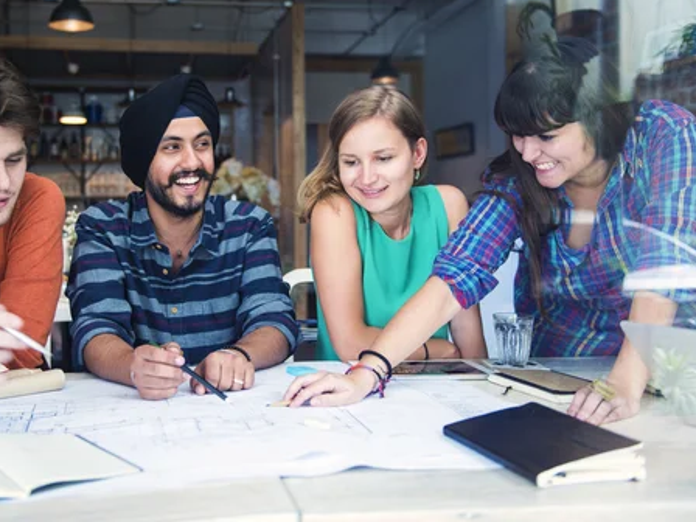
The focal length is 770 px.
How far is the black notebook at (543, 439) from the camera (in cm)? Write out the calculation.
Endpoints: (469, 417), (638, 480)
Actual size ≈ 20.3 cm
Size in pixels = √((638 − 469)² + (480 − 417)²) = 180 px
Depth = focal length × actual size ÷ size in pixels = 770 × 20.3 ÷ 180 = 86.8 cm
